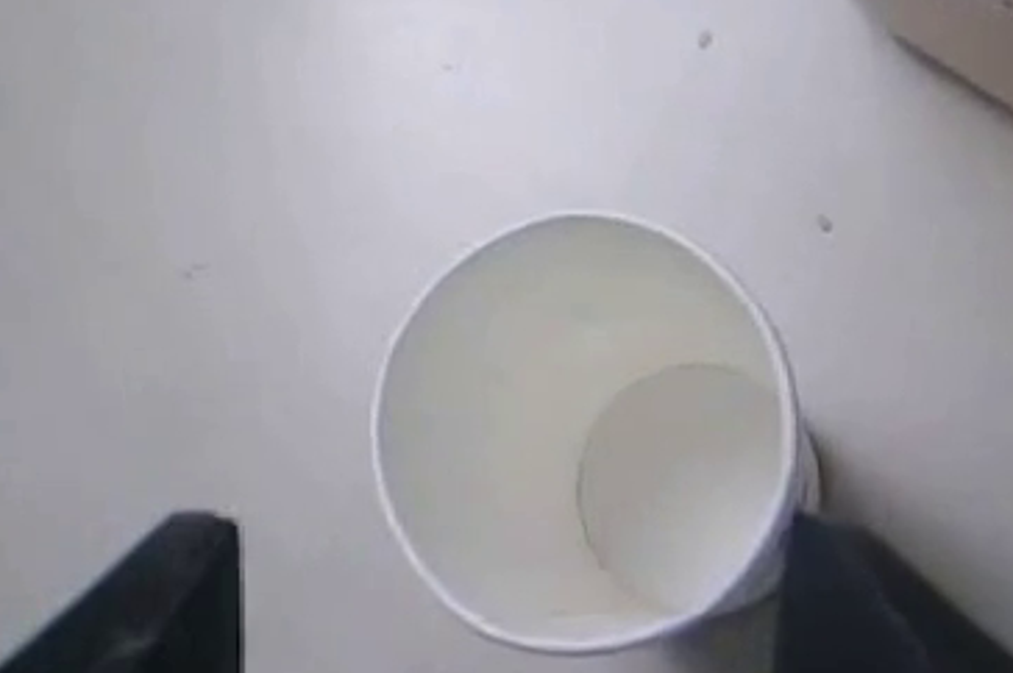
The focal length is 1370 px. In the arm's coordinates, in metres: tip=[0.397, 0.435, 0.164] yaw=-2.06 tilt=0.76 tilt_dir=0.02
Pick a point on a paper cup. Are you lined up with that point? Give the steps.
Paper cup: pixel (591, 443)
Going straight down, the gripper lands at: (880, 642)
Gap right in the picture ≈ -0.062 m
Gap up in the picture ≈ 0.043 m
Picture right, in the arm's axes = (cos(yaw), sin(yaw)) = (cos(-2.06), sin(-2.06)) = (-0.470, -0.883)
Picture up, in the arm's axes = (-sin(yaw), cos(yaw)) = (0.883, -0.470)
Move = gap right * picture right + gap up * picture up = -0.062 * (-0.470, -0.883) + 0.043 * (0.883, -0.470) = (0.067, 0.035) m
Target = tip + move = (0.397, 0.435) + (0.067, 0.035) = (0.464, 0.470) m
Length of the move = sqrt(0.067^2 + 0.035^2) = 0.076 m
Lined up (within 0.02 m)? 0.076 >= 0.02, so no
